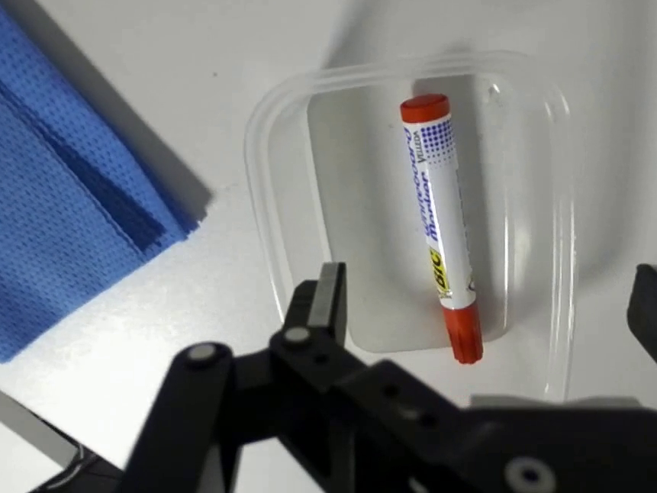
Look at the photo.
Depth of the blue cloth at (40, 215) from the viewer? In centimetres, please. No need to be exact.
Approx. 25 cm.
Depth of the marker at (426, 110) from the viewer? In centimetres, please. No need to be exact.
Approx. 22 cm.
